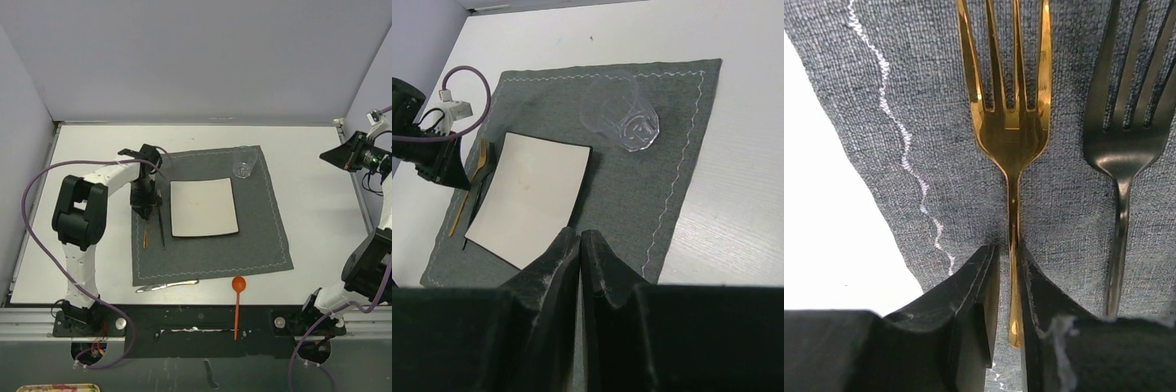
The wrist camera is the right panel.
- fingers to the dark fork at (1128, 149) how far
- 67 millimetres
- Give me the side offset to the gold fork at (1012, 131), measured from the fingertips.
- 3 millimetres right
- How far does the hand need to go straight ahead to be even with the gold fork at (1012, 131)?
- 6 millimetres
